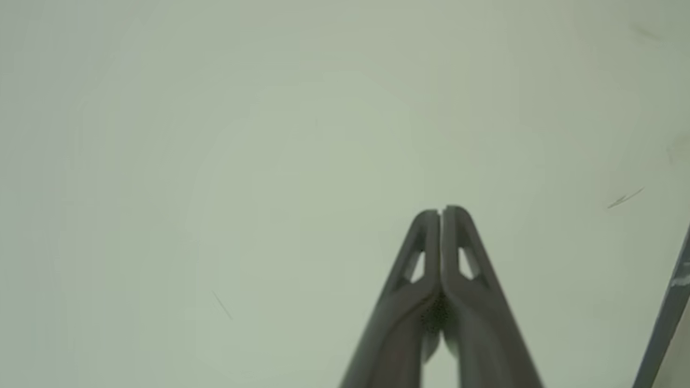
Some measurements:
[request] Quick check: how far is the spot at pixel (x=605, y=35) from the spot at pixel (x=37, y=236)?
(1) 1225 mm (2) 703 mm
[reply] (2)
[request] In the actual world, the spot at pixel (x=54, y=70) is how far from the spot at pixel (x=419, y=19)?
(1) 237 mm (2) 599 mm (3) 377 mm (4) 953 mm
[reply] (3)
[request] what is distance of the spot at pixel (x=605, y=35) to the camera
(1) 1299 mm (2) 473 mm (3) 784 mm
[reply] (2)
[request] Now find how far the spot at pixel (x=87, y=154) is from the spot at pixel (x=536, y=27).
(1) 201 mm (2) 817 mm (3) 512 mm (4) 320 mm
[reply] (3)
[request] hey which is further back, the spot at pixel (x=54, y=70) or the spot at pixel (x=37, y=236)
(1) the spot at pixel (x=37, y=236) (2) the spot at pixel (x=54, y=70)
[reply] (1)
